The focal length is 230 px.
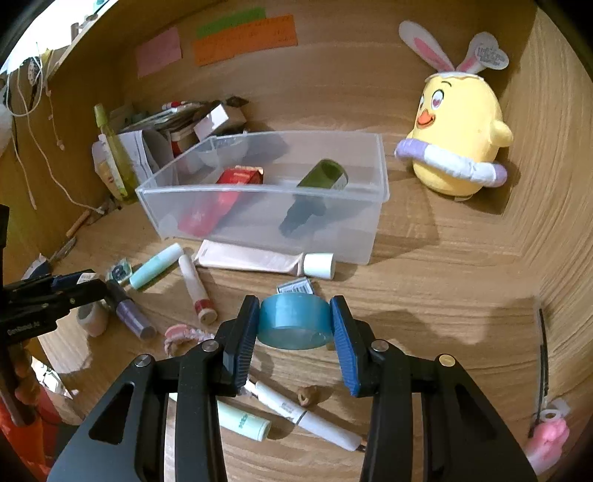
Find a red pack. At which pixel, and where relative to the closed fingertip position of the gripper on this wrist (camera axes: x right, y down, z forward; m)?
[222,200], offset (-0.061, -0.077, 0.061)

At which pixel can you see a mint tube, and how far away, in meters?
[155, 267], 0.213 meters

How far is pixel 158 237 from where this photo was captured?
27.2cm

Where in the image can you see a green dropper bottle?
[319,185]

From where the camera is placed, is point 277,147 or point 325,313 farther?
point 277,147

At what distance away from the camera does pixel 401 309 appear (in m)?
0.160

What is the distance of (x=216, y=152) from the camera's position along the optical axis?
13.06 inches

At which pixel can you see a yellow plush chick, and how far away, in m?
(459, 137), 0.182 m

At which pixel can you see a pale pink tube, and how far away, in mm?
[251, 260], 206 mm

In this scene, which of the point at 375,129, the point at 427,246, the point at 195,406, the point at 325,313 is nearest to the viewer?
the point at 195,406

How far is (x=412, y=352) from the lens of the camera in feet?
0.436

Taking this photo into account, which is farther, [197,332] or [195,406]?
[197,332]

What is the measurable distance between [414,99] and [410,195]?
0.179 metres

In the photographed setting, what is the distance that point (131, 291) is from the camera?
205 mm

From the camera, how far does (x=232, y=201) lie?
18.8 centimetres

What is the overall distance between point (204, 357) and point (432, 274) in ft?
0.632

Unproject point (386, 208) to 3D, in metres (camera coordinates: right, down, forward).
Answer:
(0.114, -0.046, 0.257)

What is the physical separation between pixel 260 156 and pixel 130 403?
0.328 m

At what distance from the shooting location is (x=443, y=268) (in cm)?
18.1

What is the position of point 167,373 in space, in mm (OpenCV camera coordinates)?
(-43, 44, 62)

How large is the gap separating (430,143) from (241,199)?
8.71 inches

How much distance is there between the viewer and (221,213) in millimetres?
203

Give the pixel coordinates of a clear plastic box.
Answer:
(374, 207)
